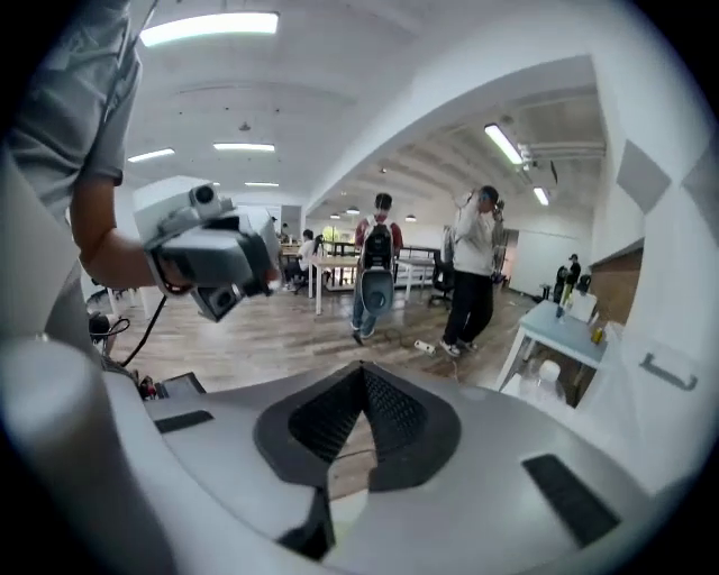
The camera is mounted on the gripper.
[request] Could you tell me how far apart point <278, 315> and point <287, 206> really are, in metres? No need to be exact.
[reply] That's roughly 5.01 metres.
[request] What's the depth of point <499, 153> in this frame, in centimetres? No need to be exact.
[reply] 265 centimetres, roughly.
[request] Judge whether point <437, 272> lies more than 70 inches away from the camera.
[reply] Yes.
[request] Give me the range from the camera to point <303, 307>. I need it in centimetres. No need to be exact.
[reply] About 254 centimetres.
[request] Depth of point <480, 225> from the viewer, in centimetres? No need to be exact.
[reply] Approximately 131 centimetres.
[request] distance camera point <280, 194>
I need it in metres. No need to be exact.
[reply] Close to 5.68 metres.
